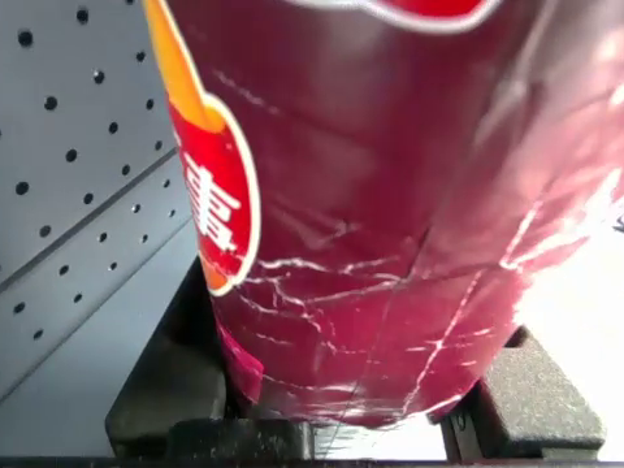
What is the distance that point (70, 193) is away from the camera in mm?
178

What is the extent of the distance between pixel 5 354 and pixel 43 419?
0.033 metres

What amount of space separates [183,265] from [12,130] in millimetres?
121

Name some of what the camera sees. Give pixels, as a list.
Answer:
- can (372, 207)

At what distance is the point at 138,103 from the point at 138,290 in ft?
0.327

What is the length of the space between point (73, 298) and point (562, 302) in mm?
280

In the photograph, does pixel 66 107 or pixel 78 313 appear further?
pixel 78 313

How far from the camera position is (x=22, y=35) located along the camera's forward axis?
13.6 centimetres

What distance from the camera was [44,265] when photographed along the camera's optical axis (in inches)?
7.01

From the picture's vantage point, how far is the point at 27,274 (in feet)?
0.565

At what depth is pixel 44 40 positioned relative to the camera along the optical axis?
5.63 inches

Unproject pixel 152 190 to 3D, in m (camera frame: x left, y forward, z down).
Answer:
(0.087, 0.229, -0.024)

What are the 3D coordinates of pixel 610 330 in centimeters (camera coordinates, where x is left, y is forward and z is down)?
(-17.8, 26.0, 5.8)

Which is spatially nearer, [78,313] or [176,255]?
[78,313]

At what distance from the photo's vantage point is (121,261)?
8.84 inches

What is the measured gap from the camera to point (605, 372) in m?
0.239

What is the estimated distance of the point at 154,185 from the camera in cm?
22.9

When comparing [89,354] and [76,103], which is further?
[89,354]
